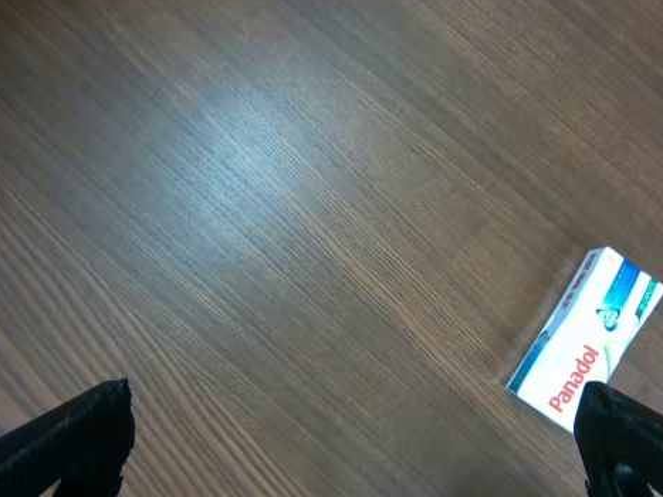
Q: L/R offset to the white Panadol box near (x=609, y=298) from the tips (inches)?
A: 6.7 inches right
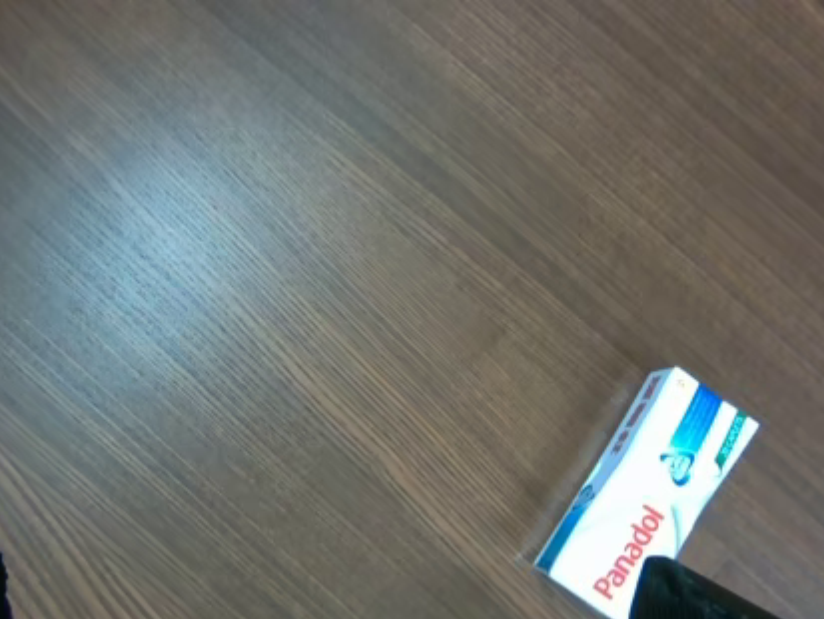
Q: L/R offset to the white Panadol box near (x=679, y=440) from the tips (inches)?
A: 6.7 inches right
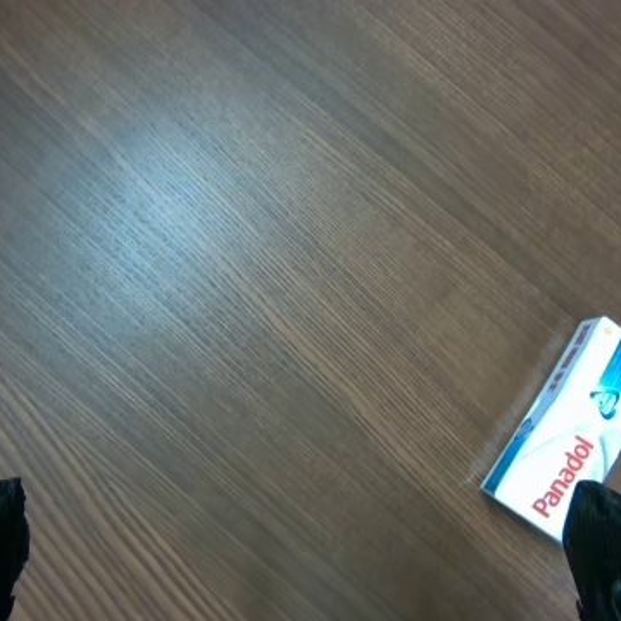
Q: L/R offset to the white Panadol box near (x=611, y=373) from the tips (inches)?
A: 6.8 inches right
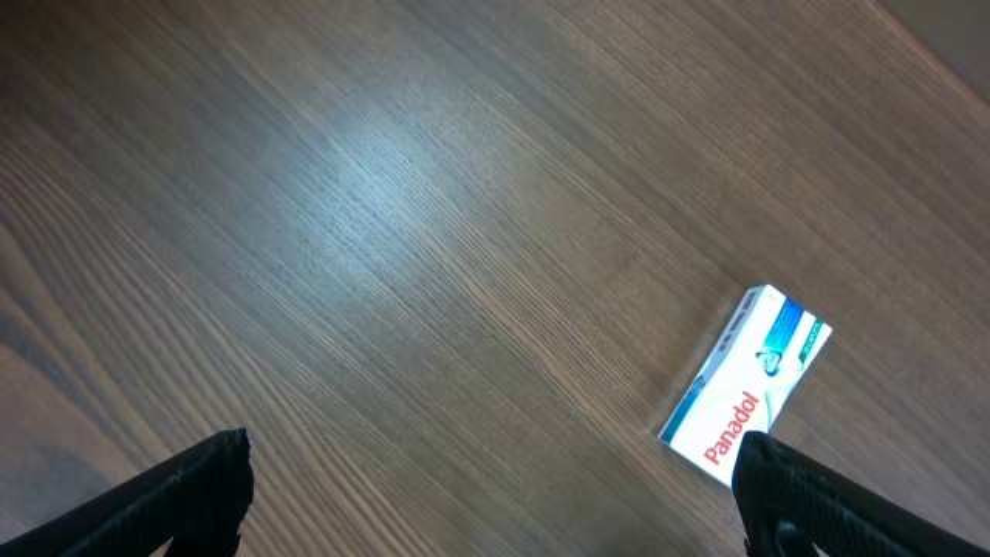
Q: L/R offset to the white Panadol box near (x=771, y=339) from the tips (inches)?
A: 6.7 inches right
